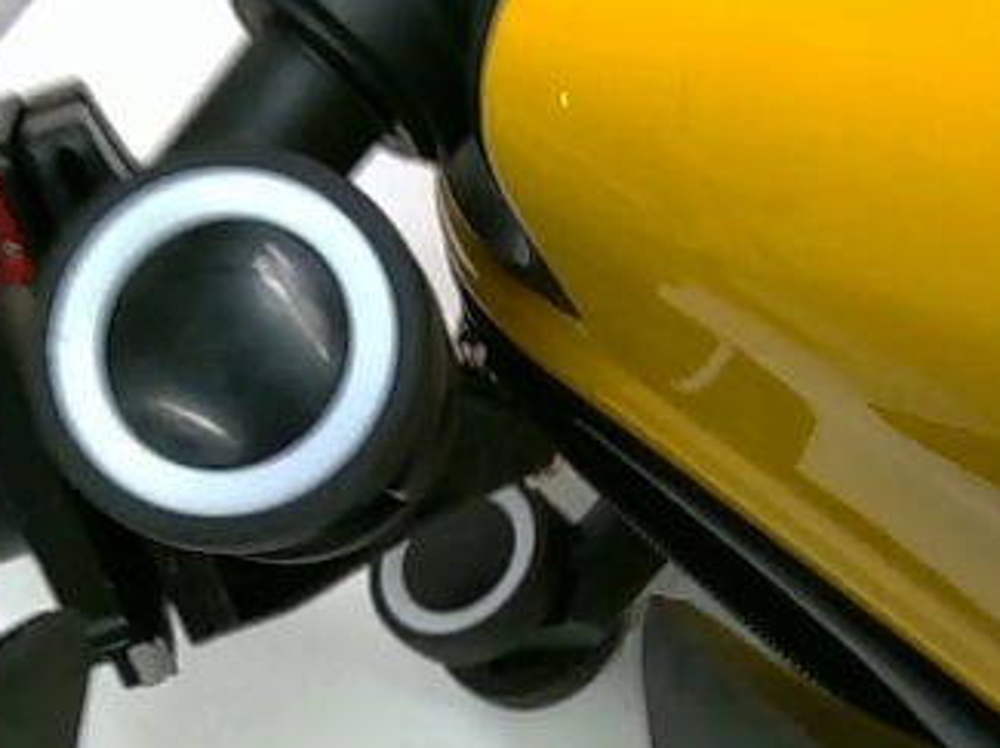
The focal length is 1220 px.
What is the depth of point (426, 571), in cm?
31.2
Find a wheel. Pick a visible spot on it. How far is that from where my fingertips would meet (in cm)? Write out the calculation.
Where the fingertips would meet: at (363, 631), depth ≈ 14.9 cm
Wheel: at (232, 358), depth ≈ 16.1 cm
Forward = object depth - fingertip depth = 16.1 - 14.9 = 1.2 cm
Right of the fingertips ≈ -1.8 cm
Down from the fingertips ≈ -3.4 cm
Distance = sqrt(forward^2 + right^2 + down^2) = sqrt(1.2^2 + (-1.8)^2 + (-3.4)^2) = 4.0 cm
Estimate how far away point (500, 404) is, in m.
0.24
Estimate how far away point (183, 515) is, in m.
0.16
